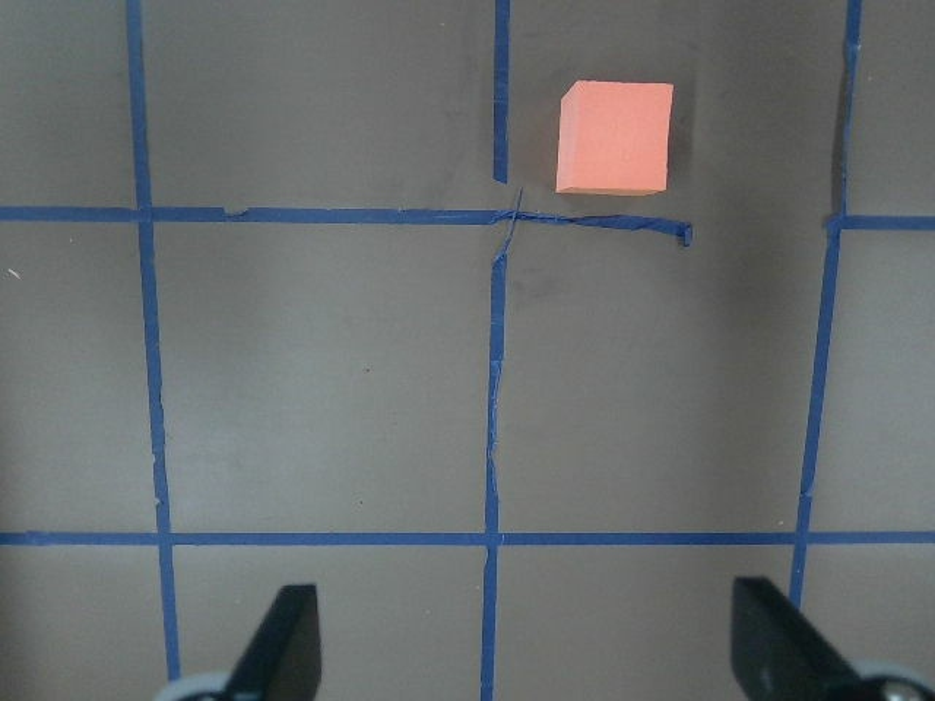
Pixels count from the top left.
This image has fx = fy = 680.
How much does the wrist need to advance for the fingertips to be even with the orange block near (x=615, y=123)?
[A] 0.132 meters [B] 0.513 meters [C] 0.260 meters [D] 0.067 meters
C

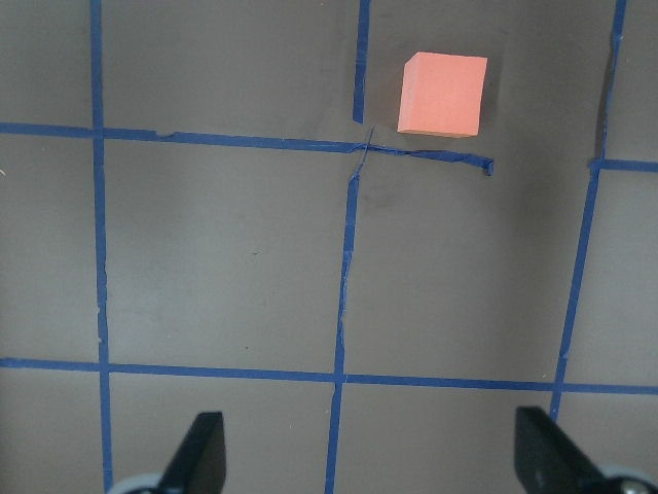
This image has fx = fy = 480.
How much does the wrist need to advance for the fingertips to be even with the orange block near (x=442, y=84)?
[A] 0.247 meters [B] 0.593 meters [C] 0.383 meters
A

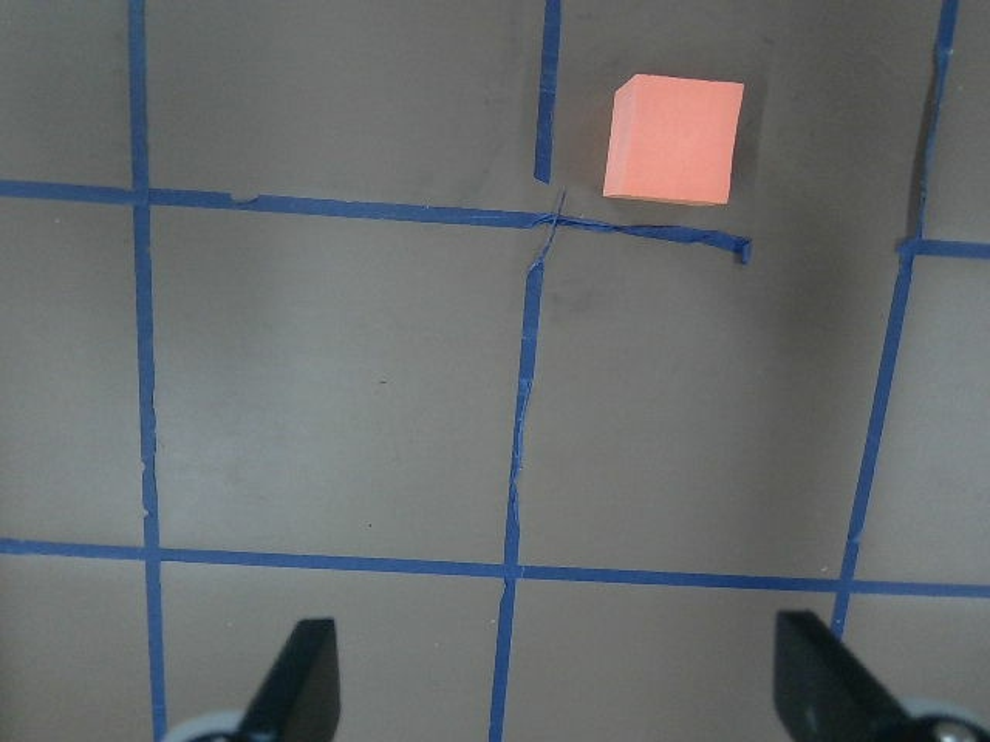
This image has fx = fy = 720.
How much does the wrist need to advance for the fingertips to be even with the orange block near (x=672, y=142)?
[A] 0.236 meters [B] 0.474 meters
A

